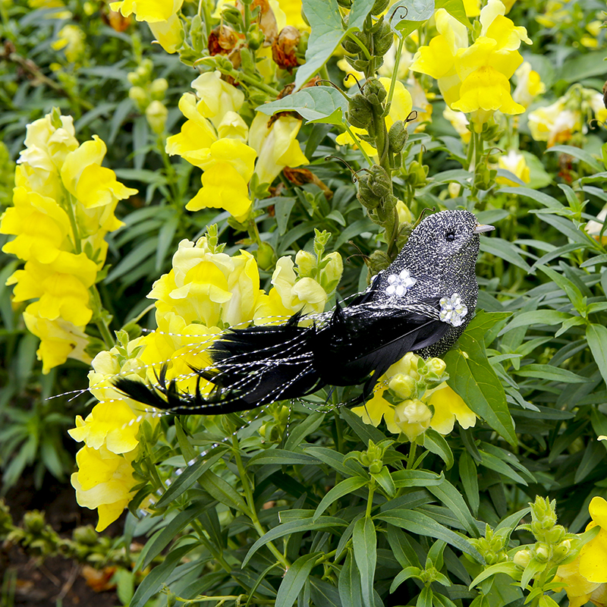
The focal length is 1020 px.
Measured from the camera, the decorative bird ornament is 386 millimeters away.
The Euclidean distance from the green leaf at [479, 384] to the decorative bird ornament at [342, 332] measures 58 millimeters.
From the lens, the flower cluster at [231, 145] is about 443 millimeters away.
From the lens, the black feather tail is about 384 millimeters away.
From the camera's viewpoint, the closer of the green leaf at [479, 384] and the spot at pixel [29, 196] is the green leaf at [479, 384].
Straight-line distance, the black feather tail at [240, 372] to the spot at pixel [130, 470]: 72 millimeters.
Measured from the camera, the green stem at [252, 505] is 428 millimeters away.
